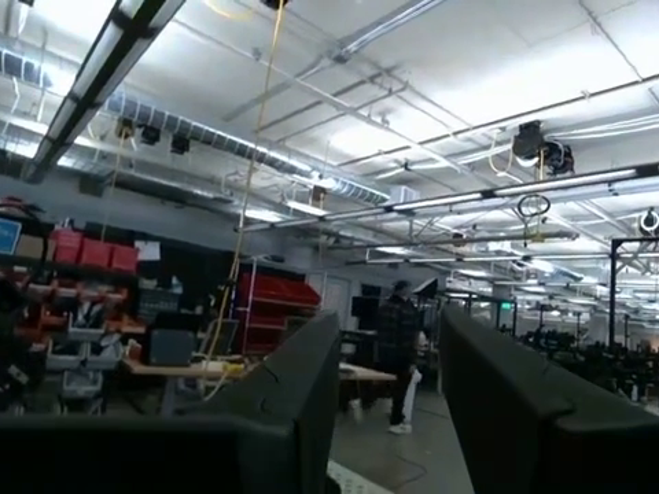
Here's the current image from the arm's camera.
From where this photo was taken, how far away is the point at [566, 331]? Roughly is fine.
Maybe 502 cm.
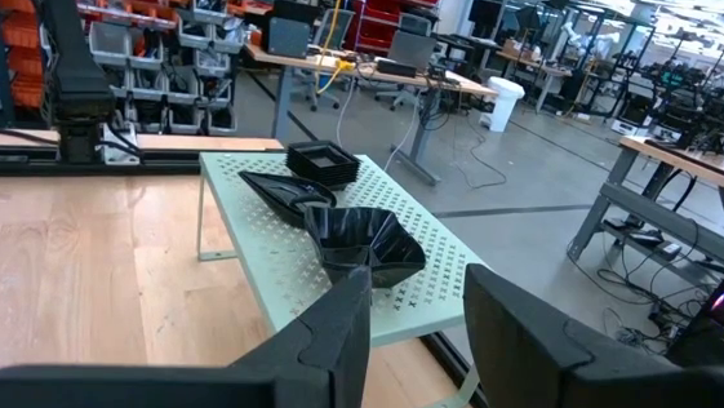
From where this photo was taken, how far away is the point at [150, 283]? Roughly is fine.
Maybe 51 cm.
